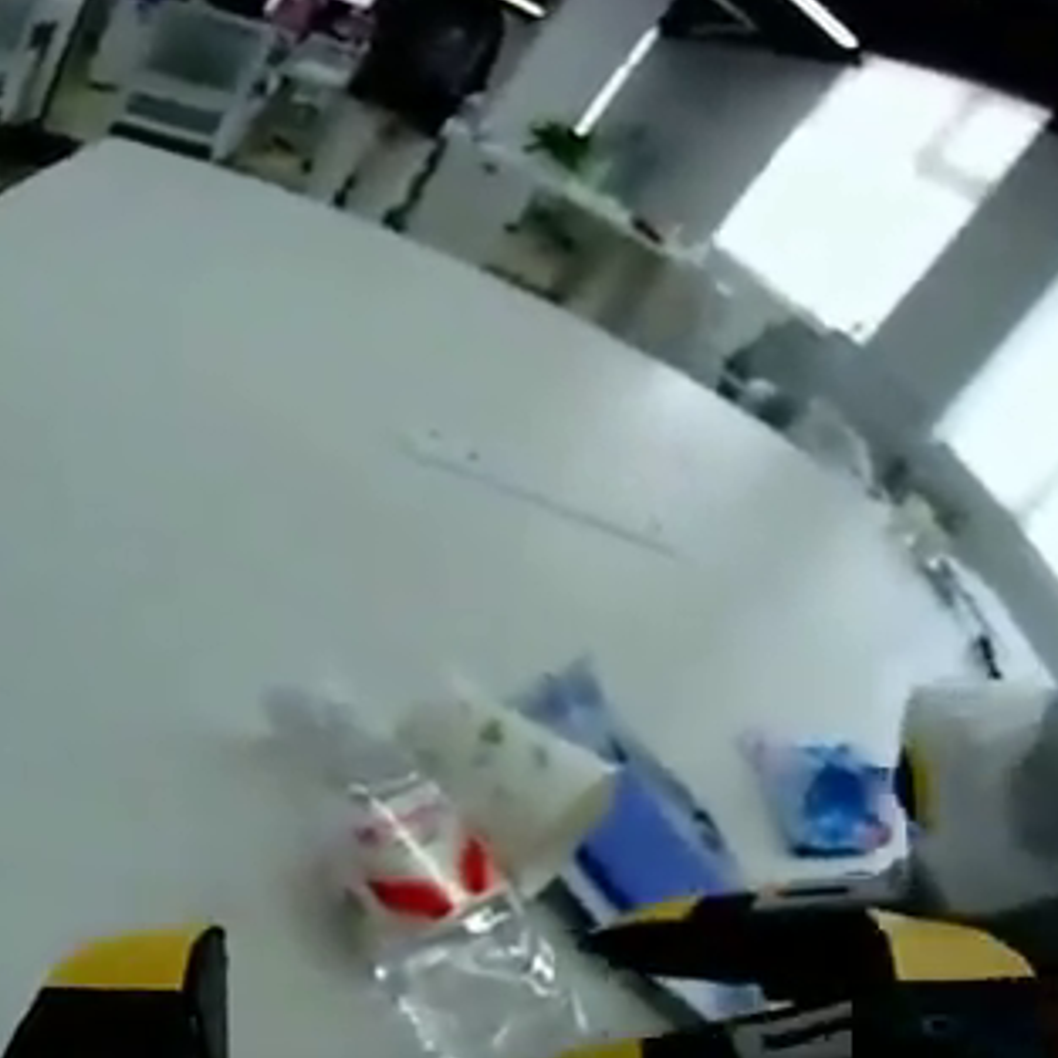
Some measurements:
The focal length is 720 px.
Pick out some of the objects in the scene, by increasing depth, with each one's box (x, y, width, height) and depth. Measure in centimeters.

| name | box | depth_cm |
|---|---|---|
| white paper cup | [395, 690, 220, 182] | 26.5 |
| blue plastic packet | [517, 659, 247, 362] | 36.6 |
| blue plastic packet | [740, 730, 156, 129] | 48.0 |
| white office chair | [112, 3, 169, 159] | 177.7 |
| green potted plant | [524, 118, 71, 58] | 296.1 |

